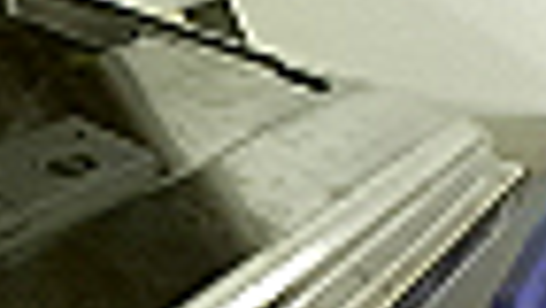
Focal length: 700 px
Which is the more faraway one, the surface at [173, 273] or the surface at [434, 288]?
surface at [434, 288]
I'm trying to tell which is farther from the camera, the surface at [326, 250] or the surface at [449, 150].
surface at [449, 150]
Which one's further back, the surface at [342, 165] or the surface at [219, 265]?
surface at [342, 165]
How far off is the surface at [219, 265] from the surface at [434, 142] (inches)?
7.6
Depth estimate for the surface at [434, 142], please. Use inches.
17.3
